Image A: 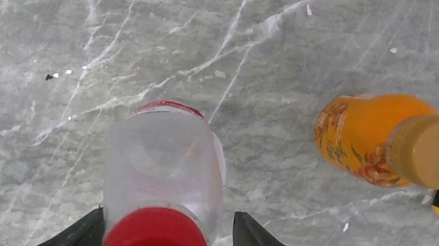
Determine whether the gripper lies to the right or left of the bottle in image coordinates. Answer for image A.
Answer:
left
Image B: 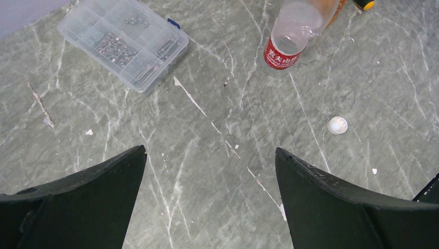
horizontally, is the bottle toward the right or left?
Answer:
right
